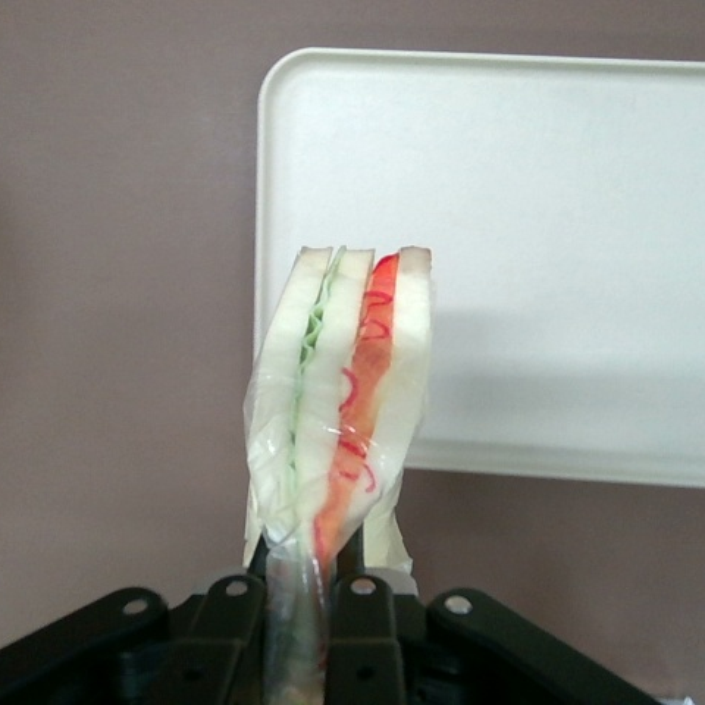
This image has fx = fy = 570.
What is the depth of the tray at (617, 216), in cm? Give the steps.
Physical size: about 27.0 cm
Edge pixels: (533, 474), (548, 57)
Size in pixels = sqrt((548 - 533)^2 + (474 - 57)^2) = 417 px
Distance from the camera = focal length * physical size / size in pixels = 570 * 27.0 / 417 = 36.9 cm
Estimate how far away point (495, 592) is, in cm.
42.1
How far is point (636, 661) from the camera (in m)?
0.425
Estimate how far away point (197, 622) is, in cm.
10.5
